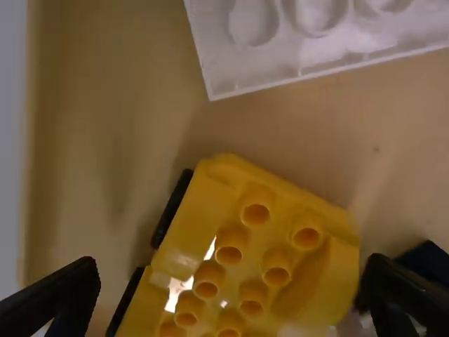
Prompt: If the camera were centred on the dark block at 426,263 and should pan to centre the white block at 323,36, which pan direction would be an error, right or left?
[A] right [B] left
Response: A

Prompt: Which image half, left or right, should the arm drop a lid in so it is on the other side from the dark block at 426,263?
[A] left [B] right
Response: A

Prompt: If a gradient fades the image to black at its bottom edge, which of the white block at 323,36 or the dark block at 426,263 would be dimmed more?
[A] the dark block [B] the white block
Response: A

